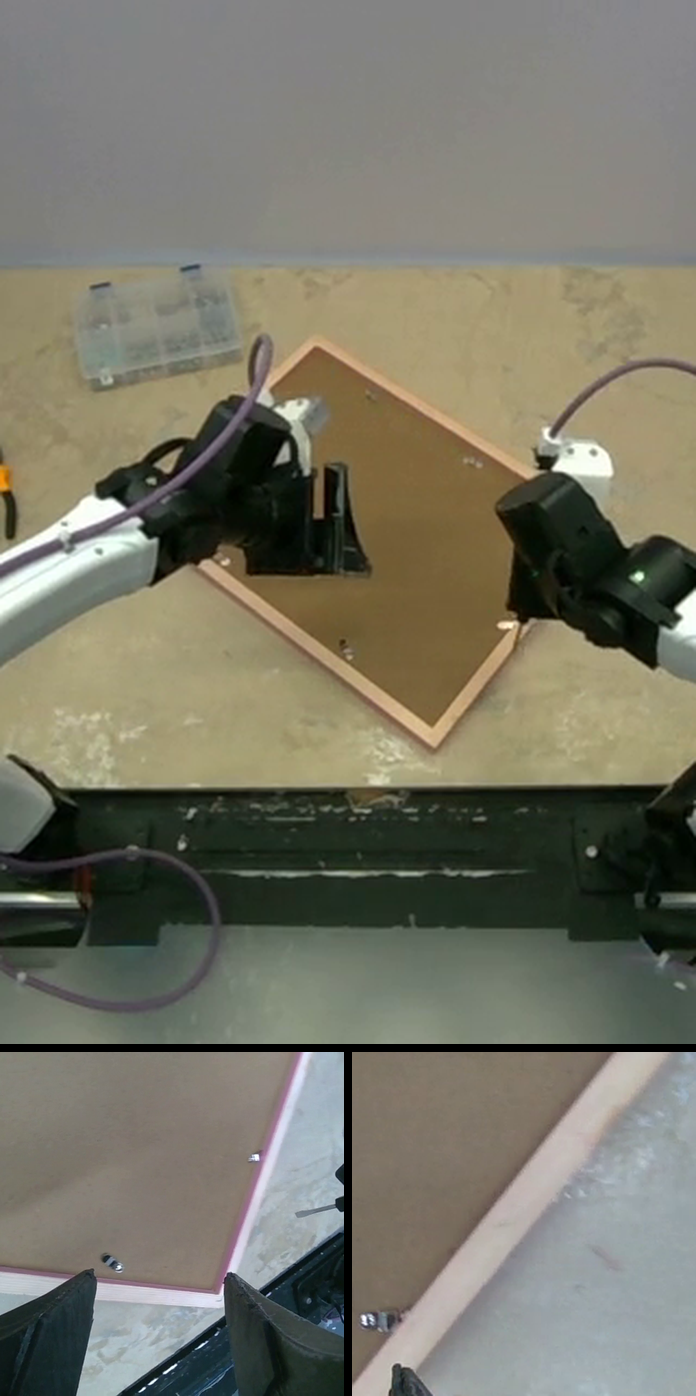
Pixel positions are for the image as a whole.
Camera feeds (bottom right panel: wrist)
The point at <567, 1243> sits 25.3 centimeters from the camera.
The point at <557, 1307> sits 25.3 centimeters from the camera.
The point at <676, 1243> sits 26.0 centimeters from the camera.
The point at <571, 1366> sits 25.5 centimeters from the camera.
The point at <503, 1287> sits 24.9 centimeters from the camera.
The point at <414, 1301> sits 23.4 centimeters from the camera.
